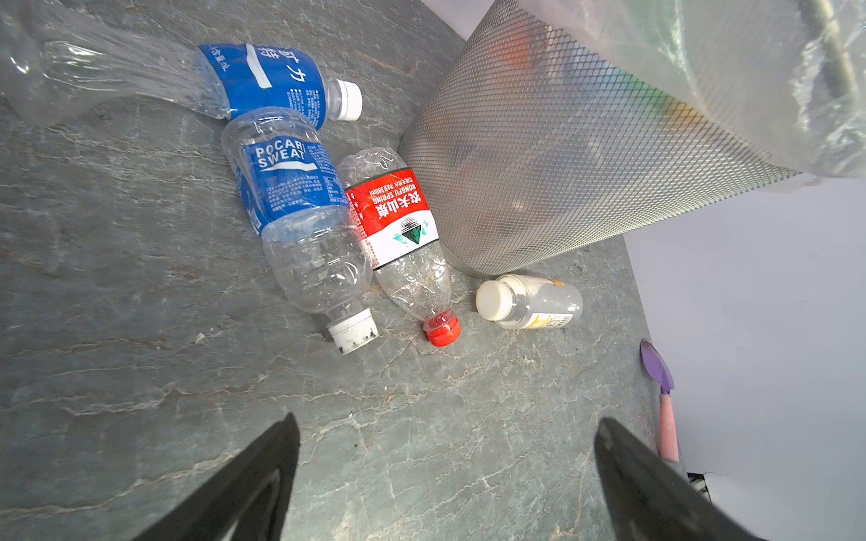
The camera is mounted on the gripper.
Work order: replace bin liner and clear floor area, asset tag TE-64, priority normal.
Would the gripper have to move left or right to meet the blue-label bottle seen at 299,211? left
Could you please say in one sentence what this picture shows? The picture shows a gripper's view of discarded plastic bottles lying next to a lined mesh bin on a grey floor.
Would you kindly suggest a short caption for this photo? Plastic bottles scattered on the floor beside a mesh waste bin.
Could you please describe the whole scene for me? Several empty-looking plastic bottles lie on a dark grey, stone-patterned floor beside a metal mesh bin lined with a clear plastic bag. A purple and pink tool lies near the pale wall on the right. Two dark gripper fingers reach in from the bottom edge.
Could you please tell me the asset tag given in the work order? TE-64
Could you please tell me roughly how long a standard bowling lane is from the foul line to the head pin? A standard bowling lane is about 18.3 metres, or 60 feet, from the foul line to the head pin.
